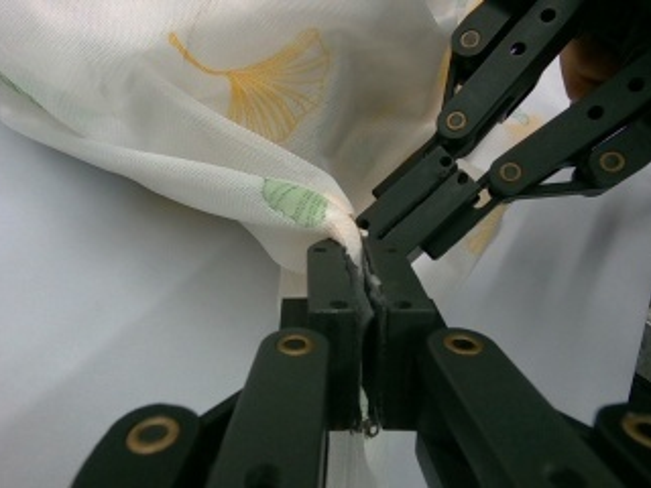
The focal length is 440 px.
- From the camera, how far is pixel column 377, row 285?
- about 0.086 m
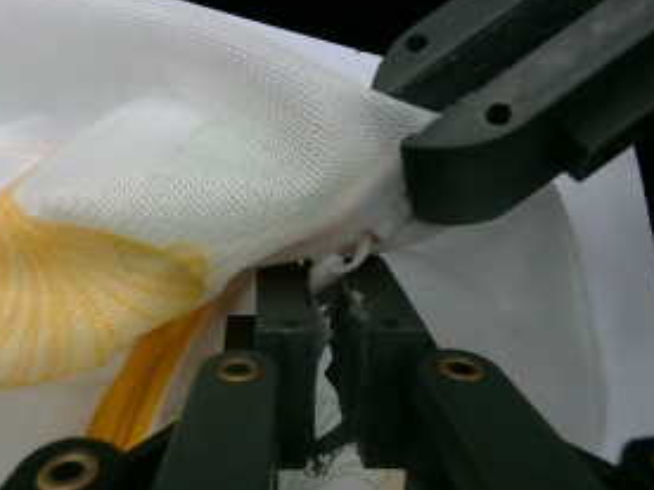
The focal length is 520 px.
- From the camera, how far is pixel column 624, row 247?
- about 0.220 m
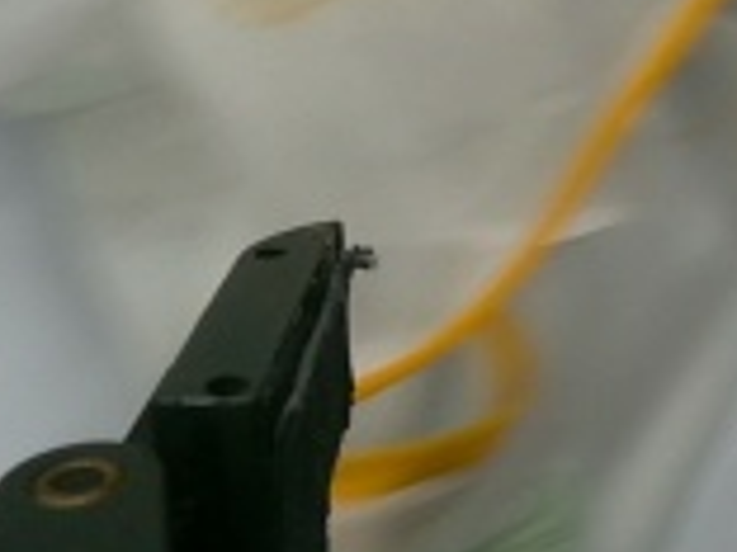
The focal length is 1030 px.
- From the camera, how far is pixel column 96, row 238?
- about 0.246 m
